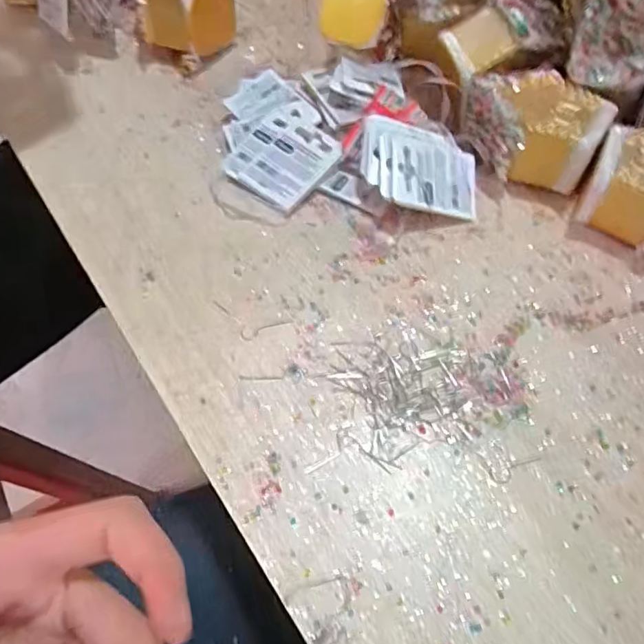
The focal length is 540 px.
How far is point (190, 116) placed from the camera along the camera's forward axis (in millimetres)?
389

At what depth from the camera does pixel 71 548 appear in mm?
165

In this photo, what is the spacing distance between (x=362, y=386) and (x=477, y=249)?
0.116 meters

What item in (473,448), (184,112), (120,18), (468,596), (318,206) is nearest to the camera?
(468,596)

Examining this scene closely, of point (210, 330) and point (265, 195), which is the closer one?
point (210, 330)

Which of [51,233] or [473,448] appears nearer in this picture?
[473,448]

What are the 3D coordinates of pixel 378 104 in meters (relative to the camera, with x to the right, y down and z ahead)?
(0.037, -0.143, 0.354)

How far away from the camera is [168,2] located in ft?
1.294

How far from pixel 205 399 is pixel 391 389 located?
0.096 meters

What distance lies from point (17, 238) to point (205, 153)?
220 millimetres

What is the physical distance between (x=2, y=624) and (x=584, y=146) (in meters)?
0.353

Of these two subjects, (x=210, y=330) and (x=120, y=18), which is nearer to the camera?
(x=210, y=330)

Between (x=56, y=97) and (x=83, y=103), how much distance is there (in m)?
0.024

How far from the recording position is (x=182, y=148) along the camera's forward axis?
1.221 feet

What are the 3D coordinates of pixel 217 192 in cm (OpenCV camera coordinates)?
(-6.8, -8.4, 34.9)

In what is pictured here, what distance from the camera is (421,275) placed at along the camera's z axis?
0.317 metres

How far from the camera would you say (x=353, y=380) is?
0.280 meters

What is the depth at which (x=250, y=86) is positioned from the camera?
0.384 meters

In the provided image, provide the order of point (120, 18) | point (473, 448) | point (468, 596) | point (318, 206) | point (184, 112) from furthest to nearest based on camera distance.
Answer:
point (120, 18), point (184, 112), point (318, 206), point (473, 448), point (468, 596)

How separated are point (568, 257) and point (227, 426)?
220 millimetres

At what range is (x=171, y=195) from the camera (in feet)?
1.153

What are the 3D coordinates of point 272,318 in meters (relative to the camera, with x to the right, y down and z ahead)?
(-0.028, -0.002, 0.299)

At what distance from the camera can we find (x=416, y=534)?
241mm
